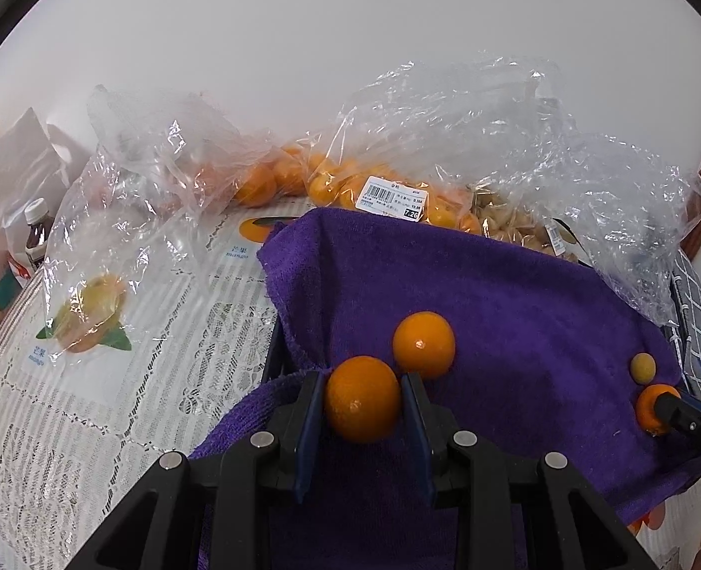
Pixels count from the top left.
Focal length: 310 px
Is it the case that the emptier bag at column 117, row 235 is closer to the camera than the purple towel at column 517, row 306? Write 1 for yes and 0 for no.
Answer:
1
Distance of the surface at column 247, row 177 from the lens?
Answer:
Roughly 24.6 centimeters from the viewpoint.
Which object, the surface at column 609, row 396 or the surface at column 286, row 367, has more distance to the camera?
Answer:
Probably the surface at column 609, row 396.
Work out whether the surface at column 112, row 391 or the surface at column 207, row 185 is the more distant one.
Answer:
I'd go with the surface at column 207, row 185.
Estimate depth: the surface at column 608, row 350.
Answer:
The camera is 19.4 centimeters from the surface at column 608, row 350.
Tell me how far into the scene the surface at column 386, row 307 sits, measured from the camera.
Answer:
19.3 centimeters.
